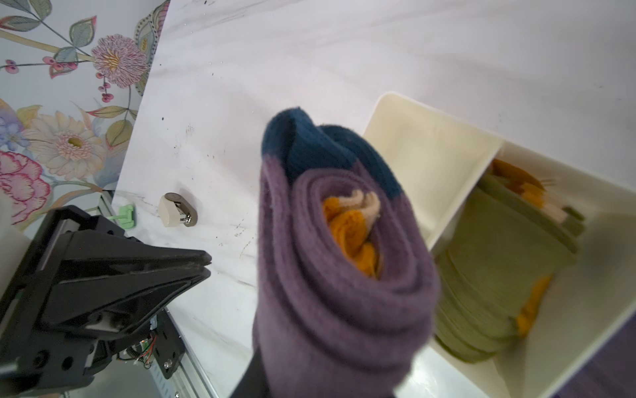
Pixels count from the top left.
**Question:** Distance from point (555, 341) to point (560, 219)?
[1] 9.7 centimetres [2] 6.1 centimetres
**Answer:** [2]

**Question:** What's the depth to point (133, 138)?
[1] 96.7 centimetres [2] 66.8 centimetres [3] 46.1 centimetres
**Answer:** [3]

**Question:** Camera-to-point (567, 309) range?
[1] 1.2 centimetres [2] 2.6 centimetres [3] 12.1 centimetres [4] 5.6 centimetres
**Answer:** [3]

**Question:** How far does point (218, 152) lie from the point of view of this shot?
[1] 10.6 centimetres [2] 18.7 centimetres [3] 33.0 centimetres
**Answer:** [3]

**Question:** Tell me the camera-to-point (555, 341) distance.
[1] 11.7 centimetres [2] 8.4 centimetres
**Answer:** [1]

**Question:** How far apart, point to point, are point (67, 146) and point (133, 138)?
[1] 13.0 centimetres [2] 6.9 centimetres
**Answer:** [1]

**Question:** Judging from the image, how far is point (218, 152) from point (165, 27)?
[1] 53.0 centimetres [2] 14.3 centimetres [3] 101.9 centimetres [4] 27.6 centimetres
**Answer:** [4]

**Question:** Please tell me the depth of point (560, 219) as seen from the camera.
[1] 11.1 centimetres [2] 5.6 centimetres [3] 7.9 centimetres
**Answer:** [1]

